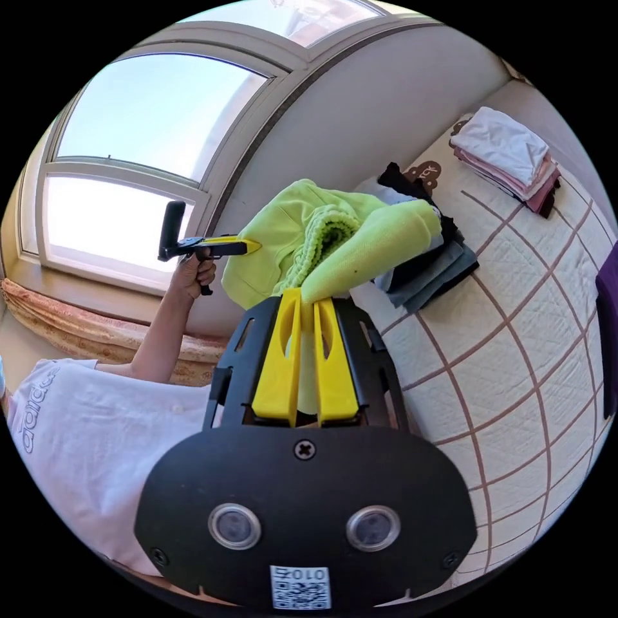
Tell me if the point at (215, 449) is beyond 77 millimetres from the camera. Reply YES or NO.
NO.
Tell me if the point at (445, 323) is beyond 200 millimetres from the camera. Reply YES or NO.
YES.
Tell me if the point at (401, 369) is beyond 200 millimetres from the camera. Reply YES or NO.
YES.
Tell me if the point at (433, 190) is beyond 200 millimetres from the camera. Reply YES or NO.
YES.
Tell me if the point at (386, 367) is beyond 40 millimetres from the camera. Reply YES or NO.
YES.
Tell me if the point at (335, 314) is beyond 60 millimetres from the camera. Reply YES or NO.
YES.
